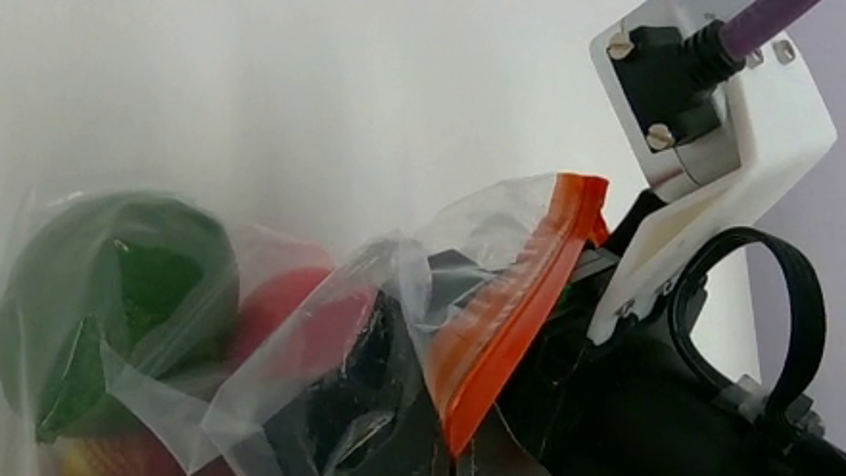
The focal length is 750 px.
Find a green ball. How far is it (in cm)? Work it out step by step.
Position in the image: (129, 277)
Endpoints: (4, 392), (219, 225)
Span in pixels = √((219 − 4)² + (392 − 225)²) = 272 px
Actual span ≈ 9.5 cm
Depth = focal length × actual span / span in pixels = 750 × 9.5 / 272 = 26.2 cm
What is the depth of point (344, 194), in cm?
35.0
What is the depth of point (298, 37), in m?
0.34
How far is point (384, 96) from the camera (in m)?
0.38
